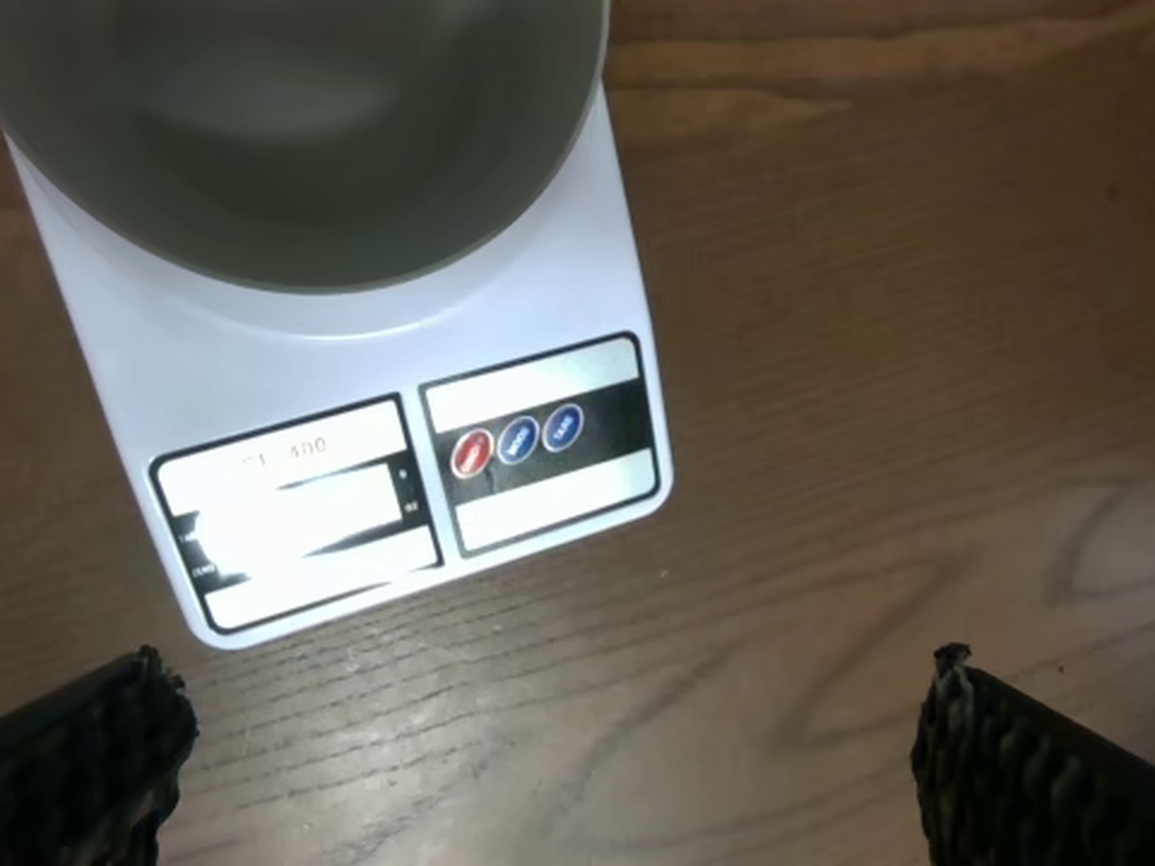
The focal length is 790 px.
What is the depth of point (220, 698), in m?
0.238
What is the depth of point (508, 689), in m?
0.266
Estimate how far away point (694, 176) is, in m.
0.259
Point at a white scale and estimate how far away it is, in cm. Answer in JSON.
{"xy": [532, 515], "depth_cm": 24.3}
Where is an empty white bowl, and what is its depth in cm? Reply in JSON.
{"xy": [277, 119], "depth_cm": 18.6}
